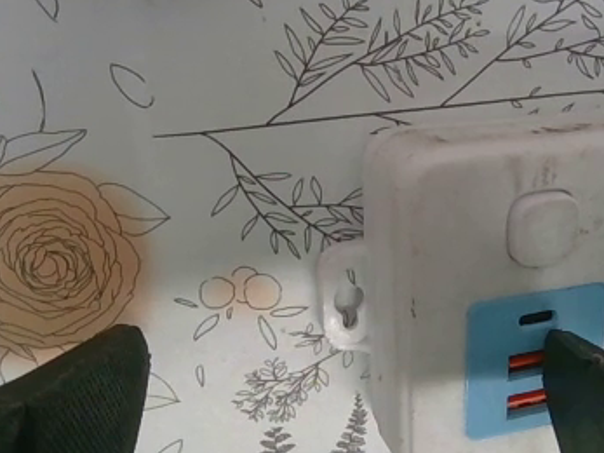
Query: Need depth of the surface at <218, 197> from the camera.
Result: approximately 154 millimetres
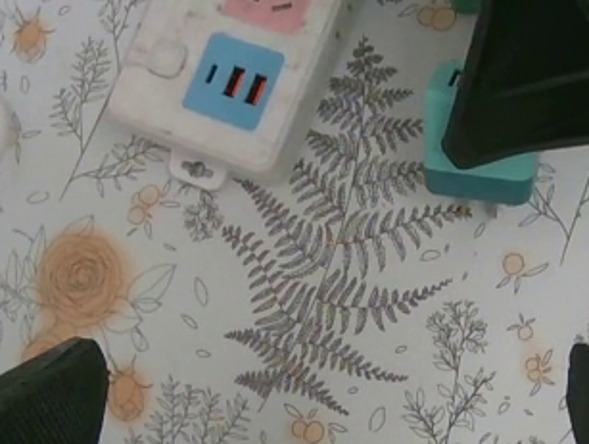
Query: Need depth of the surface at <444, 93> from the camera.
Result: approximately 285 millimetres
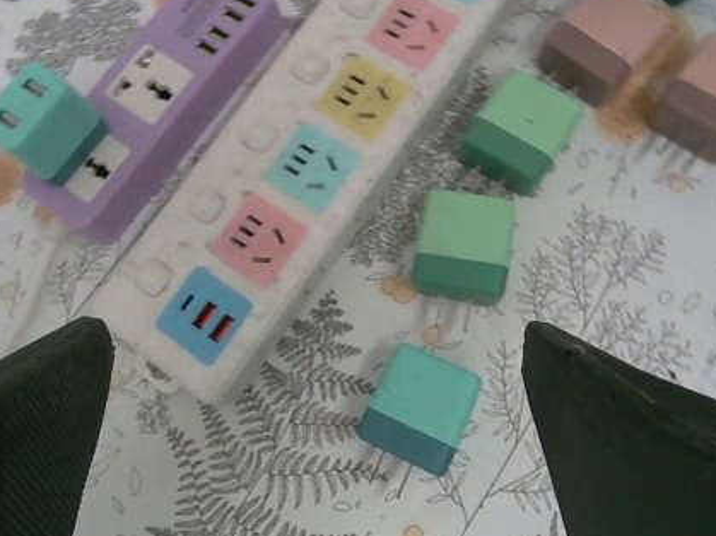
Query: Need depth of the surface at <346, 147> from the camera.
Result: approximately 311 millimetres
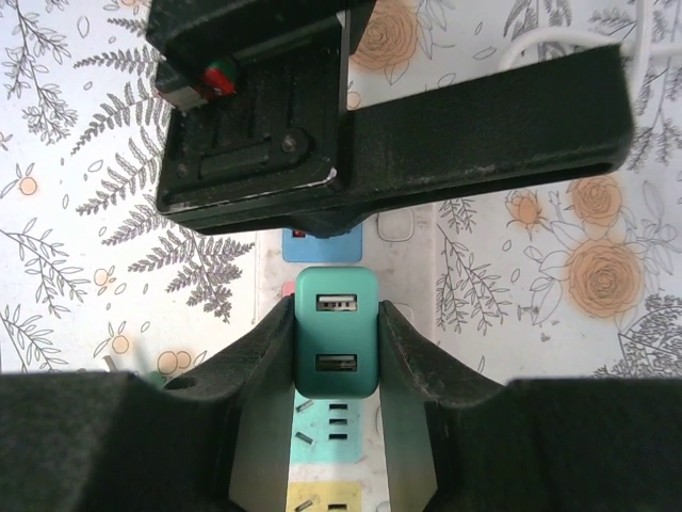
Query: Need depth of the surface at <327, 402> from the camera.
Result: approximately 174 millimetres
